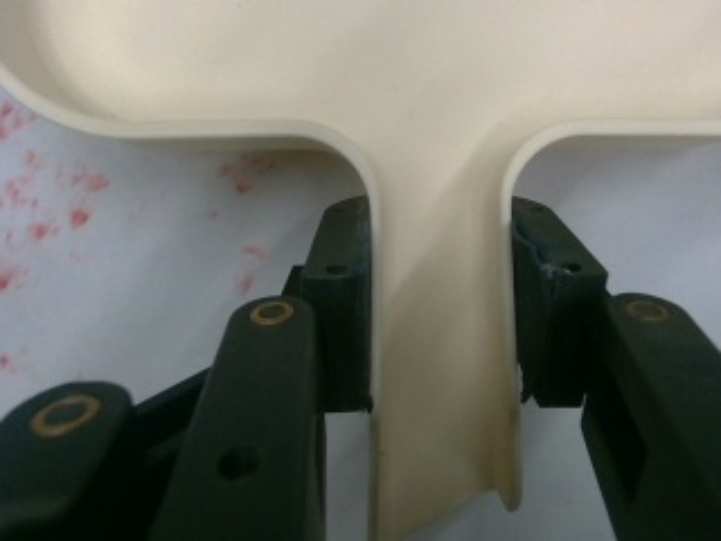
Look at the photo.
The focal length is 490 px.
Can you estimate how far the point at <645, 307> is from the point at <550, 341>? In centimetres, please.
roughly 1.4 centimetres
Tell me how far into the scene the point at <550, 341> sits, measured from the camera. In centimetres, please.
7.2 centimetres.
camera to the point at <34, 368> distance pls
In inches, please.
Approximately 5.0 inches.
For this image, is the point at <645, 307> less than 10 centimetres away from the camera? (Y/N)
Y
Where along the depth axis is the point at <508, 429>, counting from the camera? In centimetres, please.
Approximately 8.6 centimetres.
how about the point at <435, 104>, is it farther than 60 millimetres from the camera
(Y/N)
Y
